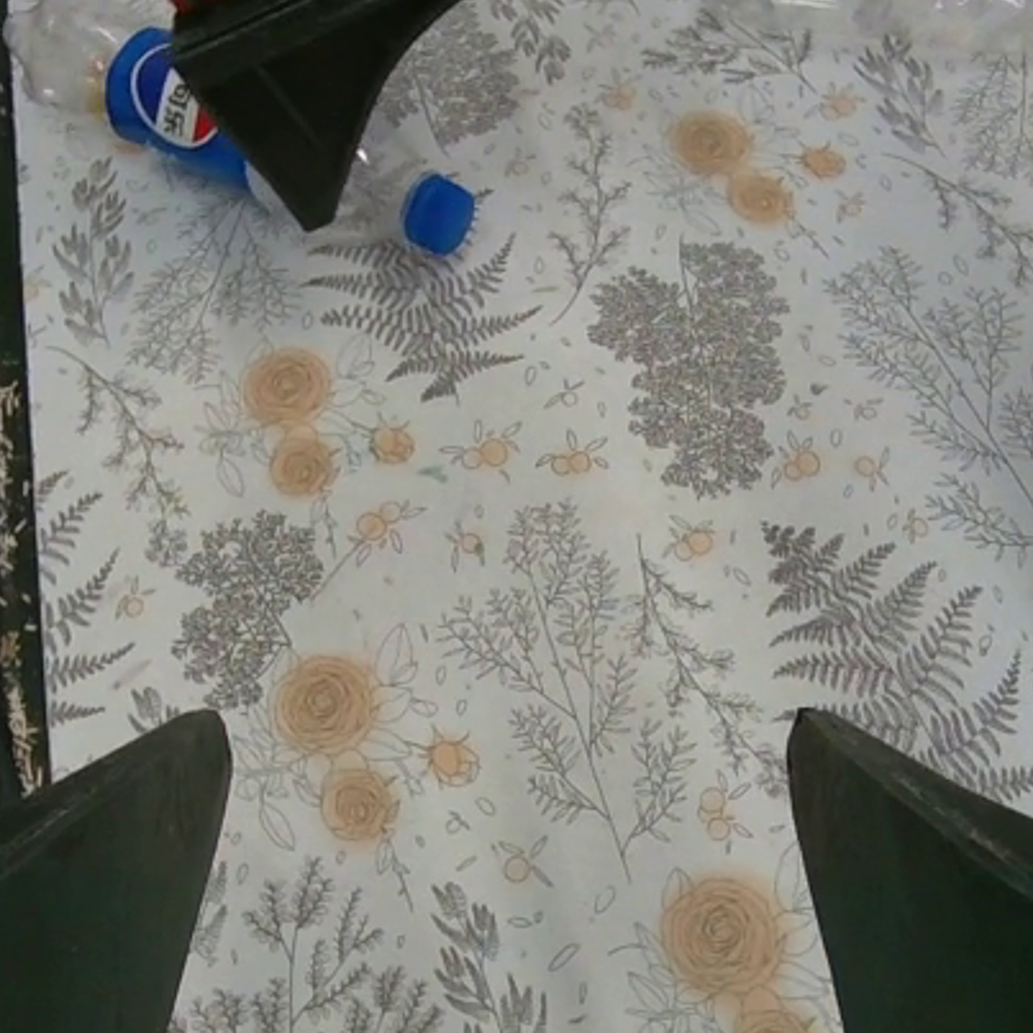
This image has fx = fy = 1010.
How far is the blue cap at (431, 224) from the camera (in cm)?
42.7
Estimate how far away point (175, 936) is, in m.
0.127
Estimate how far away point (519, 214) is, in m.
0.475
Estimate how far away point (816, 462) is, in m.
0.425
